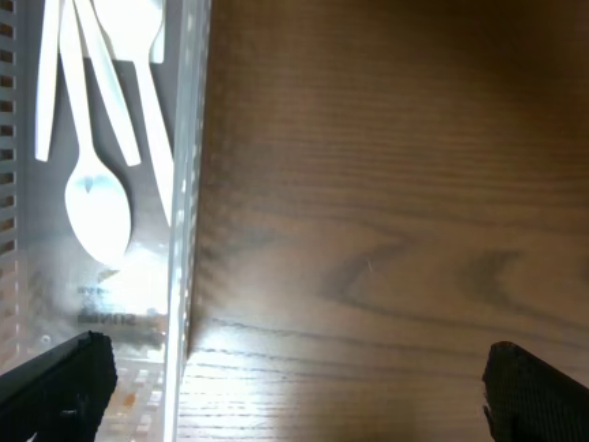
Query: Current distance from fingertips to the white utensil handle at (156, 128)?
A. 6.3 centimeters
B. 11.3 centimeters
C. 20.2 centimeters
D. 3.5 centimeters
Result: C.
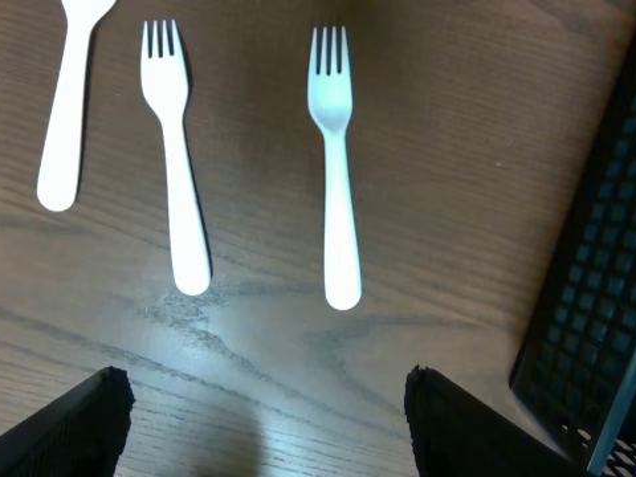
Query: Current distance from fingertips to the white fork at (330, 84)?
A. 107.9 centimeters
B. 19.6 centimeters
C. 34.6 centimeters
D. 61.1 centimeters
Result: B.
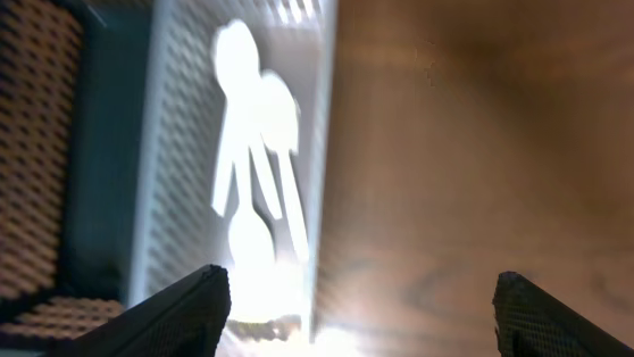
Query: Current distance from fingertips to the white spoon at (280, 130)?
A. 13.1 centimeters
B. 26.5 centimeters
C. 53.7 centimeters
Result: B.
